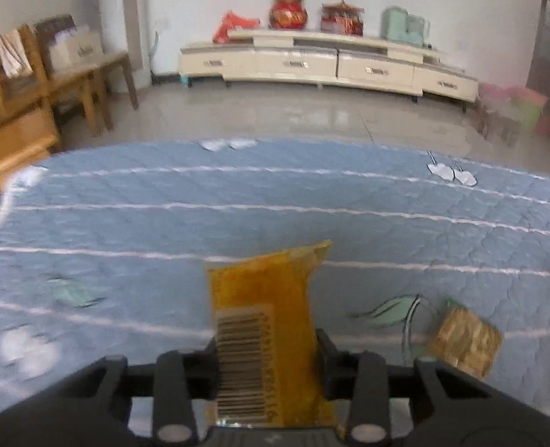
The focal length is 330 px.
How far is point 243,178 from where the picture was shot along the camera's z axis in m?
0.329

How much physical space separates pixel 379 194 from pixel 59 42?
6.759 feet

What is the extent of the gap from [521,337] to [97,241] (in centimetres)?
35.0

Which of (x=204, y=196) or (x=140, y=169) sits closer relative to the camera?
(x=204, y=196)

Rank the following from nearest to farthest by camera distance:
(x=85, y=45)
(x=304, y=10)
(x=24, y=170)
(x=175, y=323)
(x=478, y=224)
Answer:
(x=175, y=323) → (x=478, y=224) → (x=24, y=170) → (x=85, y=45) → (x=304, y=10)

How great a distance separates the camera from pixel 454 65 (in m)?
2.171

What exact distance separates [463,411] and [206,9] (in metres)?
2.768

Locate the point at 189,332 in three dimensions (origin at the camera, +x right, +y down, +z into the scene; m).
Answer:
(-0.052, 0.066, 0.190)

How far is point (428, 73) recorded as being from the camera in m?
2.085

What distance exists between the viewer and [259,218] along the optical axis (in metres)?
0.278

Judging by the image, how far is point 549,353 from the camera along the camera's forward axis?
16.9 cm

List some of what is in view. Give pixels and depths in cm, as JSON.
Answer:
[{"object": "small brown-green snack box", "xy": [466, 341], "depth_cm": 16.7}, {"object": "blue quilted cover", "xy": [186, 224], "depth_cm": 27.1}, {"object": "cream cabinet", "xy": [319, 65], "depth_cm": 216.2}, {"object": "orange snack packet", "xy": [266, 295], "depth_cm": 11.9}]

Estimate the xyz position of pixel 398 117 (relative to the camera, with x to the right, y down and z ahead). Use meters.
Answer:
(0.796, -0.705, 1.968)

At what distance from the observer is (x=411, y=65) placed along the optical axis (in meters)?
2.067

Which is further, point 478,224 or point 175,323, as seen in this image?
point 478,224

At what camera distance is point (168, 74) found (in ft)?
8.161

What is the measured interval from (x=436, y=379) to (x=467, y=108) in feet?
9.278

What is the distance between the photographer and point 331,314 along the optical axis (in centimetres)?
20.3
